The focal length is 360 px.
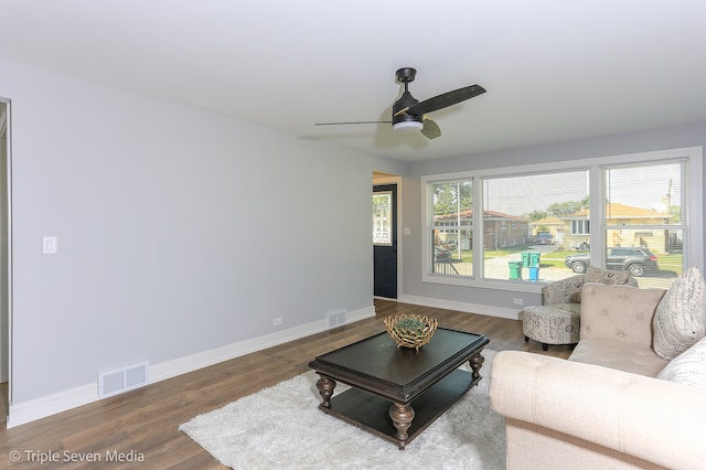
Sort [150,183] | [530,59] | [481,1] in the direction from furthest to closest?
[150,183]
[530,59]
[481,1]

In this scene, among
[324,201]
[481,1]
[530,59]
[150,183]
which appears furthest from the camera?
[324,201]

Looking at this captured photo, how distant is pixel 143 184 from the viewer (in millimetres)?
3137

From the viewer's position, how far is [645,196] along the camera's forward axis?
4.44 meters

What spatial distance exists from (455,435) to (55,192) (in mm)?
3239

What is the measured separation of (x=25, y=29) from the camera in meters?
2.10

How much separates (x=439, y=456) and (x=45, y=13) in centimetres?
323

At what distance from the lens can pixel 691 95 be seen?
10.6ft

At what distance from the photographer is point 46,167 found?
2629 millimetres

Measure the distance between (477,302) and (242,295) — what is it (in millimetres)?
3628

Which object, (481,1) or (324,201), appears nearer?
(481,1)

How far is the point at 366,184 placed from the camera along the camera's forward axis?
5410mm

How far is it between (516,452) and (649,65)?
2854 millimetres

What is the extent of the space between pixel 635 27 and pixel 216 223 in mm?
3553

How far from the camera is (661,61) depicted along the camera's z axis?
257 centimetres

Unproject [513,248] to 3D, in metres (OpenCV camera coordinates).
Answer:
(2.40, 0.21, 5.43)

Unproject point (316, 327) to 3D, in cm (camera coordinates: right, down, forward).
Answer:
(-47, 117, 464)

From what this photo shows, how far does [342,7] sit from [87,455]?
2897 millimetres

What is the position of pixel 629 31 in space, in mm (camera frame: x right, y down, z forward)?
(1649, -1215, 2170)

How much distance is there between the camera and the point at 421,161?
244 inches

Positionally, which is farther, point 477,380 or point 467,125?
point 467,125

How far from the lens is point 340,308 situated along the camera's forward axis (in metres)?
5.00

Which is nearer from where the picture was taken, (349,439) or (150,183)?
(349,439)
